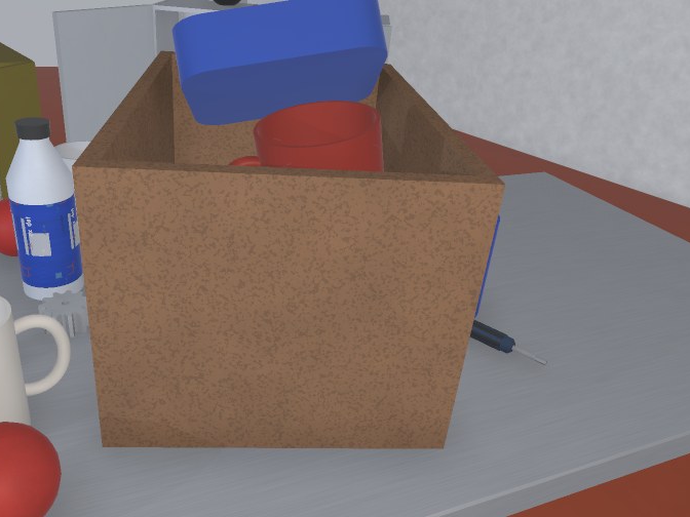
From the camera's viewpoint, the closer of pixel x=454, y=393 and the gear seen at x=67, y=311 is pixel x=454, y=393.
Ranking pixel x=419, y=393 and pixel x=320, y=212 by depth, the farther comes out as pixel x=419, y=393.
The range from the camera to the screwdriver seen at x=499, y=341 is 614 mm.
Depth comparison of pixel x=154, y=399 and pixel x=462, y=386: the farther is pixel x=462, y=386.
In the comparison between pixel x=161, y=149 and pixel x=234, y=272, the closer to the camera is pixel x=234, y=272.
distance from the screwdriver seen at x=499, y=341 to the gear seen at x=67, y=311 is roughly 409 mm
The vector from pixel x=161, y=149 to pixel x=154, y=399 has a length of 284 mm.
